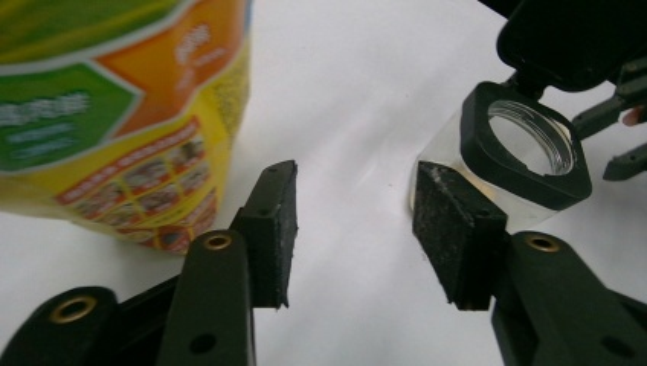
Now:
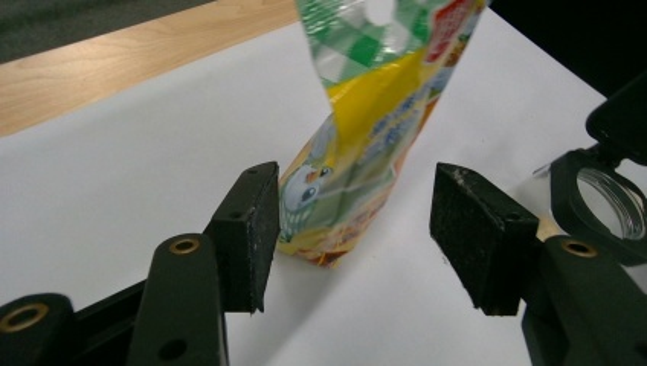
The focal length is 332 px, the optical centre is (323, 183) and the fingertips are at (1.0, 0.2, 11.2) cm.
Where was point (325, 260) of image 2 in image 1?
[162, 241]
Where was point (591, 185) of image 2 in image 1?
[509, 120]
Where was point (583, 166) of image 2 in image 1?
[498, 99]
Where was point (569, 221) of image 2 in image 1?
[478, 161]
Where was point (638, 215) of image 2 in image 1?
[567, 149]
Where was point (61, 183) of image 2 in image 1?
out of view
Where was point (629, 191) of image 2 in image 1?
[555, 123]
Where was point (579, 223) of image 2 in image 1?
[488, 161]
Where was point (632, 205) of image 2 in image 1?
[559, 138]
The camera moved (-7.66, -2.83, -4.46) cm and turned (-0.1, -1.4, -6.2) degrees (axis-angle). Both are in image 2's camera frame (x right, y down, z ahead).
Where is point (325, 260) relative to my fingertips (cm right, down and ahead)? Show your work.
Same point in image 1: (162, 241)
Lens distortion: small
Corrected for the turn = (162, 241) rotated by (0.1, 1.4, 6.2) degrees = (167, 223)
Disparity in x = 167 − 325 = -158 px
Pixels from centre = 167 − 323 = -156 px
Depth = (focal length × move right − pixels from centre × move ahead) / disparity = (332 × (-7.66) − (-156) × (-4.46)) / (-158) = (-2543.12 − 695.76) / (-158) = -3238.88 / (-158) = 20.5 cm
Right of the camera = (x − centre x) × depth / focal length = (325 − 323) × 20.5 / 332 = 0.1 cm
Down from the camera = (y − centre y) × depth / focal length = (260 − 183) × 20.5 / 332 = 4.8 cm
Offset = (right, down, depth) − fingertips = (0.1, 4.8, 20.5) − (1.0, 0.2, 11.2) = (-0.9, 4.6, 9.3) cm
Between the fingers? no
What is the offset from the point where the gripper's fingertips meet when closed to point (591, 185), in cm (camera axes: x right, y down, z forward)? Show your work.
Same point in image 1: (509, 120)
Lens distortion: small
Corrected for the turn = (509, 120) rotated by (0.1, 1.4, 6.2) degrees = (526, 140)
Disparity in x = 526 − 591 = -65 px
Pixels from centre = 526 − 323 = 203 px
Depth = (focal length × move right − pixels from centre × move ahead) / disparity = (332 × (-7.66) − 203 × (-4.46)) / (-65) = (-2543.12 − (-905.38)) / (-65) = -1637.74 / (-65) = 25.2 cm
Right of the camera ≈ 20.5 cm
Down from the camera ≈ 0.2 cm
Offset = (right, down, depth) − fingertips = (20.5, 0.2, 25.2) − (1.0, 0.2, 11.2) = (19.5, 0.0, 14.0) cm
Between the fingers? no
